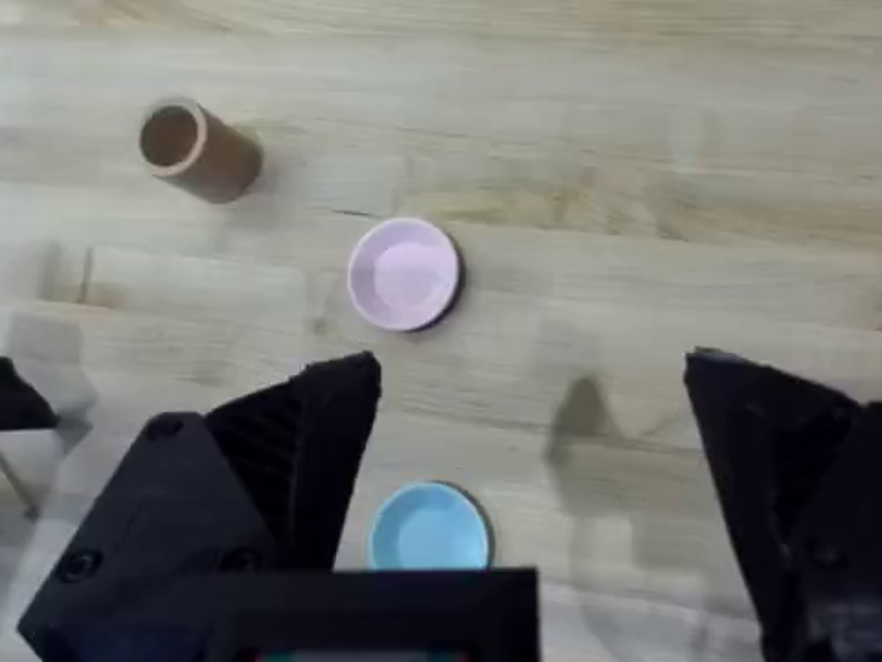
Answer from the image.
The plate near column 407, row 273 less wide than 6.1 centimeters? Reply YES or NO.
NO
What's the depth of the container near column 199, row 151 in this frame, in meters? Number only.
0.449
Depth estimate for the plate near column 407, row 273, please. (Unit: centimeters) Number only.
46.4
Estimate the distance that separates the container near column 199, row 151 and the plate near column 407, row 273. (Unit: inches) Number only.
6.3
